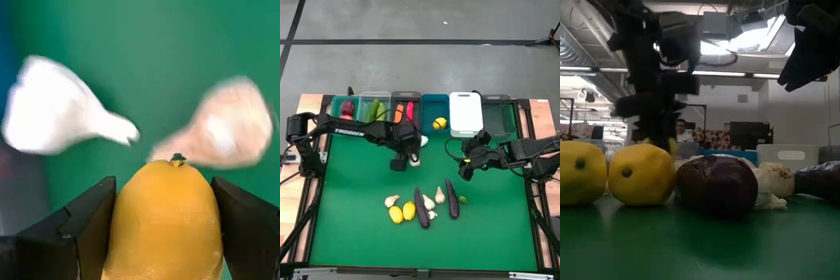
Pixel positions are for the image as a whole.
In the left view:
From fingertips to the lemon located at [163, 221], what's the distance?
3.2cm
